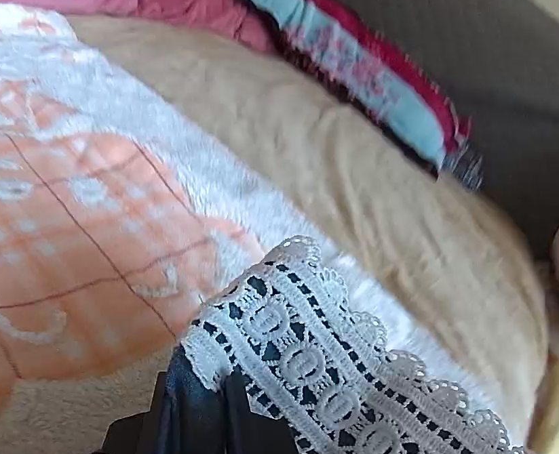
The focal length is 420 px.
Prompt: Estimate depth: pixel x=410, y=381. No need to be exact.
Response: 0.13 m

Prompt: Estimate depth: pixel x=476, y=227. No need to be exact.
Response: 0.67 m

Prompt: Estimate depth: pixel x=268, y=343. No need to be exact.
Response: 0.12 m

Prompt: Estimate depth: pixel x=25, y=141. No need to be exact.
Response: 0.24 m

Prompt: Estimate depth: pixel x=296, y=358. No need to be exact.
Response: 0.12 m

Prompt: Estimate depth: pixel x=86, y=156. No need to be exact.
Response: 0.26 m

